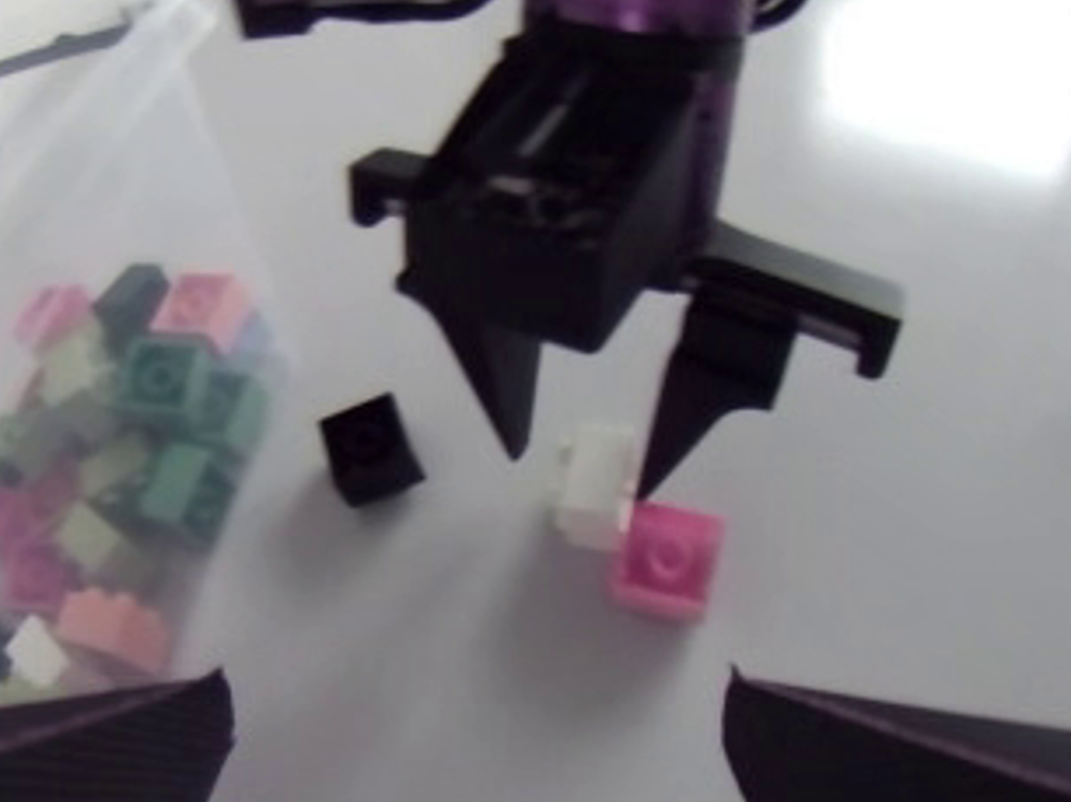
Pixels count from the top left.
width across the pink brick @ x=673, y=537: 3.0 cm
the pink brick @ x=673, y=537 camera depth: 25.1 cm
